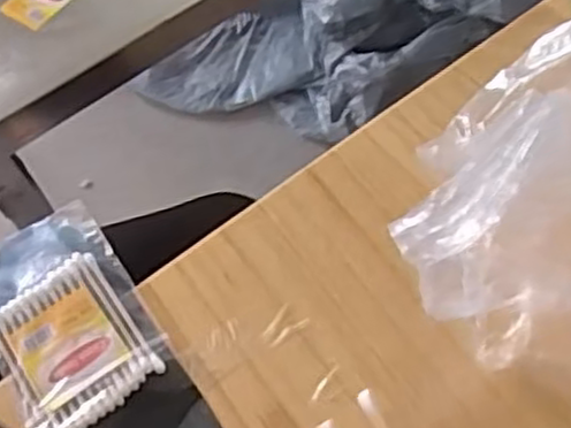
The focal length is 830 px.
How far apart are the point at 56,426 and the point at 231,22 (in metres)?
0.873

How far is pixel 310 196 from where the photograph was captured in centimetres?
39.7

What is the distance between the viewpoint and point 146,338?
36.8cm

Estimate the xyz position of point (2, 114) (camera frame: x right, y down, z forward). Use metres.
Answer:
(-0.178, -0.063, 0.527)

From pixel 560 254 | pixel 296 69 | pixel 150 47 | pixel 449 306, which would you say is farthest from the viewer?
pixel 296 69

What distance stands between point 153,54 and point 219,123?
527 millimetres

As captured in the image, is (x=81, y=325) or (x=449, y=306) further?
(x=81, y=325)

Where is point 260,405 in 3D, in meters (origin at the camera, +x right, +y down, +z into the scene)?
(-0.010, 0.080, 0.349)

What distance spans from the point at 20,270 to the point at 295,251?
0.418ft

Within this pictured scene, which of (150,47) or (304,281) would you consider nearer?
(304,281)

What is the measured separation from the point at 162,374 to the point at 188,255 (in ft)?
0.190

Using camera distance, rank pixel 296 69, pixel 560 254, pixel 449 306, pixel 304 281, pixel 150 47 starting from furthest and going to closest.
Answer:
1. pixel 296 69
2. pixel 150 47
3. pixel 304 281
4. pixel 560 254
5. pixel 449 306

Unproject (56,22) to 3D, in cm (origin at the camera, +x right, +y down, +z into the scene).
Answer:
(-15.6, -13.1, 56.4)

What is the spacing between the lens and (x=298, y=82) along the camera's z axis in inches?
42.15

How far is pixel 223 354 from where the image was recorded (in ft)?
1.187

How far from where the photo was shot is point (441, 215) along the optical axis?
24.2cm

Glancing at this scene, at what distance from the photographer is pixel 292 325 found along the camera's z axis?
0.365 metres

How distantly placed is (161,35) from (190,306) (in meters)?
0.251

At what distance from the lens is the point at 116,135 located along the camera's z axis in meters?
1.100

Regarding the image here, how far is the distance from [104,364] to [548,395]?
0.607 ft

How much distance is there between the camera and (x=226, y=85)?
1.108 metres

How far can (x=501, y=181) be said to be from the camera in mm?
237

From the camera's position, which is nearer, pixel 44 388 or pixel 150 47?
pixel 44 388
